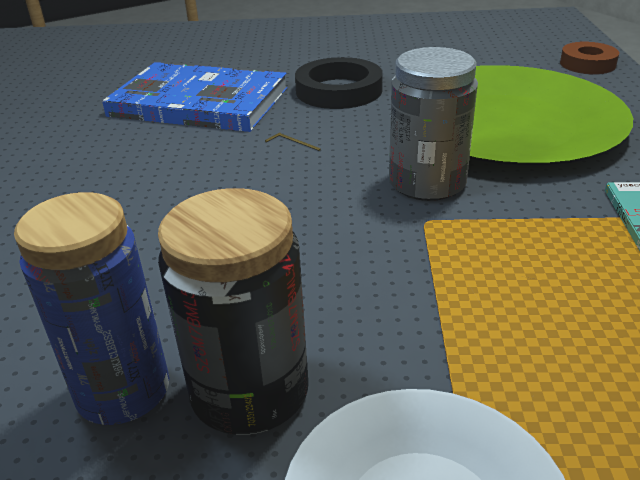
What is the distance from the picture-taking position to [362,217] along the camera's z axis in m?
0.590

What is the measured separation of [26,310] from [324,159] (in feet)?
1.069

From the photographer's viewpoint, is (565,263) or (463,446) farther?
(565,263)

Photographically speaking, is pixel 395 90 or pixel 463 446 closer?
pixel 463 446

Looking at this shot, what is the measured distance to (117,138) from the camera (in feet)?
2.426

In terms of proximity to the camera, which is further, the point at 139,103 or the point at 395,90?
the point at 139,103

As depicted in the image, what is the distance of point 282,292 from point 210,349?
51 millimetres

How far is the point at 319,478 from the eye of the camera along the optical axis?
355 mm

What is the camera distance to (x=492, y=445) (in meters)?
0.369

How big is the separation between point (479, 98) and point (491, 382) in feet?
1.489

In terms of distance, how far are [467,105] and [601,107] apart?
10.15 inches

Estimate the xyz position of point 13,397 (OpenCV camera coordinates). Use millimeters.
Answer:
(-204, 105, 430)

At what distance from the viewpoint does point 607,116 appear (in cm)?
70.8

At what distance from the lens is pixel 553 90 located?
778 millimetres

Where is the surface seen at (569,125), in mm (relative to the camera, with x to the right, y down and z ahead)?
(277, -127, 716)

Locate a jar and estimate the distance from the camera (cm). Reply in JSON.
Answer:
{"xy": [94, 305], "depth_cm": 34.8}

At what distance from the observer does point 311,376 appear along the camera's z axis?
436 mm

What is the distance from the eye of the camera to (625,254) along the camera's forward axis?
529 mm
